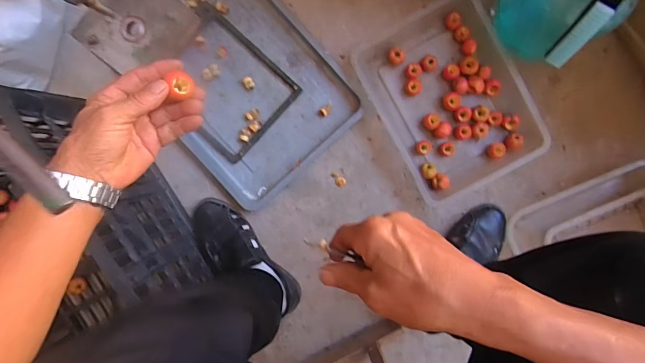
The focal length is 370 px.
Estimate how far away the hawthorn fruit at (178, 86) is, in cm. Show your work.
Endpoints: (179, 70), (179, 101)
True size ≈ 3.1 cm
Size in pixels = 101 − 70 = 31 px
Distance = focal length × true size ÷ size in pixels = 370 × 3.1 ÷ 31 = 37.0 cm
